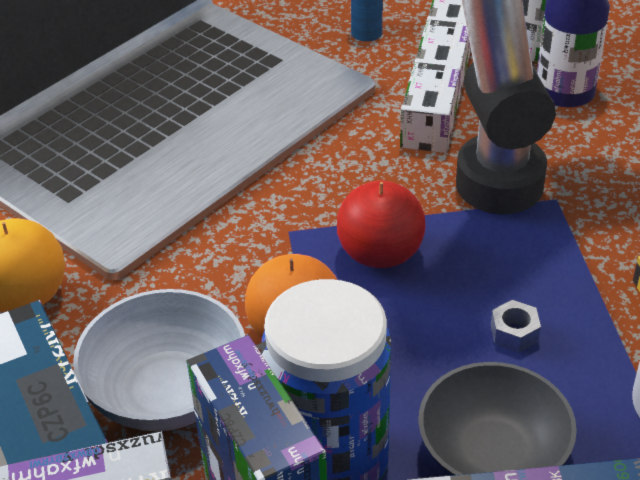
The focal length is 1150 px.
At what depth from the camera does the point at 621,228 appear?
92.2 cm

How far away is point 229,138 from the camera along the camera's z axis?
1.002 m

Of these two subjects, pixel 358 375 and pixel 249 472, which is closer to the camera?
pixel 249 472

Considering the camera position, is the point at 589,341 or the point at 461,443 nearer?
the point at 461,443

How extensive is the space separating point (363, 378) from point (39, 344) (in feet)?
0.700

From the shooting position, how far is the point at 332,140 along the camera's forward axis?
101.5 cm

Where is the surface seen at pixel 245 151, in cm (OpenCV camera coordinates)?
(-6.4, -7.6, 98.8)

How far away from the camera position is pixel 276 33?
1.121 metres

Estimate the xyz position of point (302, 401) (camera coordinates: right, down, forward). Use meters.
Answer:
(-0.010, 0.093, 0.663)

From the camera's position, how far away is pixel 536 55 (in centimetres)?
108.2

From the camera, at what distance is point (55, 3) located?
3.440 feet

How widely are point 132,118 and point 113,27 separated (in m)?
0.118

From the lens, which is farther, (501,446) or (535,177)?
(535,177)

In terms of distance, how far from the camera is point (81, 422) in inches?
26.74

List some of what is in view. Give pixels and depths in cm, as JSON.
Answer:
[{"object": "laptop", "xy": [149, 117], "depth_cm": 102.5}, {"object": "bowl", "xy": [496, 420], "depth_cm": 77.8}]

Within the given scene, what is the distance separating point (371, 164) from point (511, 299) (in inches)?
7.63

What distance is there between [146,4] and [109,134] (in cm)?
17.2

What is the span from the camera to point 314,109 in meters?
1.029
